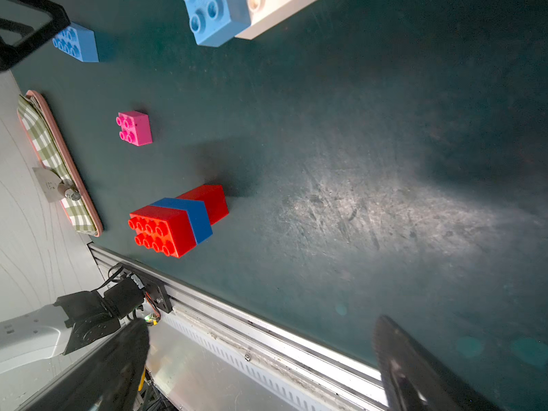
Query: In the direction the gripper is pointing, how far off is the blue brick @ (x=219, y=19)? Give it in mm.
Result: Approx. 98 millimetres.
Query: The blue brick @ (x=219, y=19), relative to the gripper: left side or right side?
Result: Pretty sure it's left.
